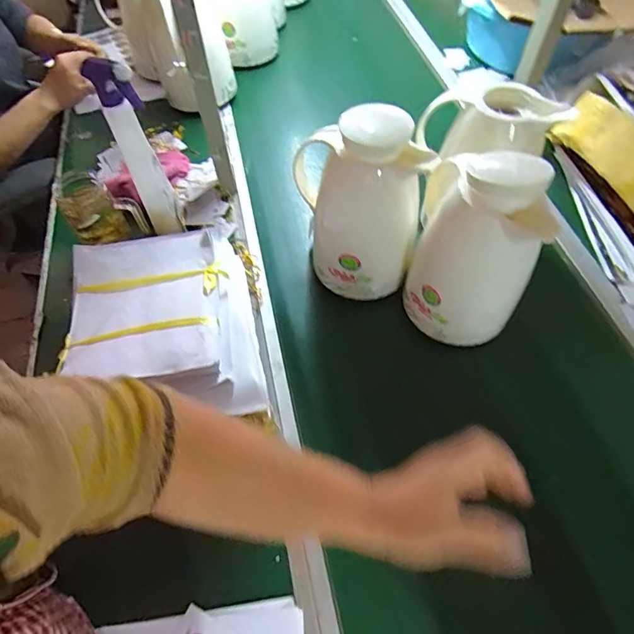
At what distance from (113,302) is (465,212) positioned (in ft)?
1.532

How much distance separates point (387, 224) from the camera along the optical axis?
59.4cm

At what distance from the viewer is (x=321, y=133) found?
58.5 cm

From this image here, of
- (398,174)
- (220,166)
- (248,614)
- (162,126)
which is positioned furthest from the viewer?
(162,126)

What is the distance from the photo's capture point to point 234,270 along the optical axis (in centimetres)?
65.9

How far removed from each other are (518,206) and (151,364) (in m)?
0.456

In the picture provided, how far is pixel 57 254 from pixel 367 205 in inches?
22.87

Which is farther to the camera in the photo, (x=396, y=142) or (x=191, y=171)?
(x=191, y=171)

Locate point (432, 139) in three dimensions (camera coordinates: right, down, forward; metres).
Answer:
(0.185, -0.286, 0.703)

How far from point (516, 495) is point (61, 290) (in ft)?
2.360

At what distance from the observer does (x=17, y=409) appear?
24.2cm

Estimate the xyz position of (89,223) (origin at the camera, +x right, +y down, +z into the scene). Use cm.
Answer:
(-41.4, -17.0, 79.2)

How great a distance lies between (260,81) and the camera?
3.724 feet

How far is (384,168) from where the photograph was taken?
545mm

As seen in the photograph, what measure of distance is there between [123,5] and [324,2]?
65.7 centimetres

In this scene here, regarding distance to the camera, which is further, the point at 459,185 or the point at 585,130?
the point at 585,130

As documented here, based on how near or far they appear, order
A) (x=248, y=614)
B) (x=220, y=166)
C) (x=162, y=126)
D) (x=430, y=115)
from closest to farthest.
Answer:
(x=248, y=614) < (x=430, y=115) < (x=220, y=166) < (x=162, y=126)

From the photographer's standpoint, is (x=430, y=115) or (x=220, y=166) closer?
(x=430, y=115)

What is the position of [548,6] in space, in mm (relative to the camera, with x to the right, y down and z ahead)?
(380, -509, 716)

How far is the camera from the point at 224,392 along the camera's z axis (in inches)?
19.74

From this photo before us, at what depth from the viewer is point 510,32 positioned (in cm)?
100.0

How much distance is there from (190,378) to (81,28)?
128.5 centimetres

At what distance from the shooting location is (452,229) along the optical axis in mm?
540
